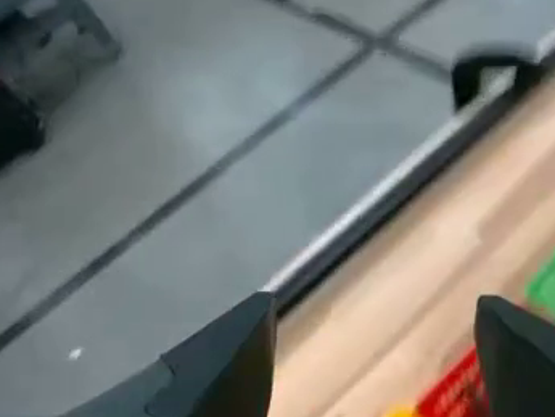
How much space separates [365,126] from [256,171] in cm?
44.2

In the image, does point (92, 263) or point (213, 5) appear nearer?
point (92, 263)

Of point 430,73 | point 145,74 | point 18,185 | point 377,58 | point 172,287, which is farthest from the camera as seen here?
point 145,74

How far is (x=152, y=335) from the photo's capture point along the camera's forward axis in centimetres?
166.9

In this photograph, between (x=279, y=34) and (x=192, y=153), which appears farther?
(x=279, y=34)

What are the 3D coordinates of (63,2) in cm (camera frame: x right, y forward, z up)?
(-105.4, 276.5, 102.3)

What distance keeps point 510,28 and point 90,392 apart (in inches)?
77.83

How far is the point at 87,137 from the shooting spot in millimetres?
2602

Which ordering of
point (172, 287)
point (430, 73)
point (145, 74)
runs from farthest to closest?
point (145, 74), point (430, 73), point (172, 287)

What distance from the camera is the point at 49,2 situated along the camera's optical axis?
295.3 centimetres

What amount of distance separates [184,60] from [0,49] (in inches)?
38.09

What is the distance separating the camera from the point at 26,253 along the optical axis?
86.98 inches

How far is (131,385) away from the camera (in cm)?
6.8

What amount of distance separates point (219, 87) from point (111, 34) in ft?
3.62

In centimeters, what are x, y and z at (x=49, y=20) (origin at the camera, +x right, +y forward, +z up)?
(-118.9, 292.6, 98.7)

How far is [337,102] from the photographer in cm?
207.3

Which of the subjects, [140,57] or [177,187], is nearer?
[177,187]

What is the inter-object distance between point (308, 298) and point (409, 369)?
0.397ft

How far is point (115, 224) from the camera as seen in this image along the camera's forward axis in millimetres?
2103

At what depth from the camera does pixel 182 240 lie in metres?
1.90

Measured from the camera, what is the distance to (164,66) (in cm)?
277.3

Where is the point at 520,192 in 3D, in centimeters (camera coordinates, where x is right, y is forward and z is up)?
(23.0, 47.2, 1.6)

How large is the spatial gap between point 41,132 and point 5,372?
1.33 m
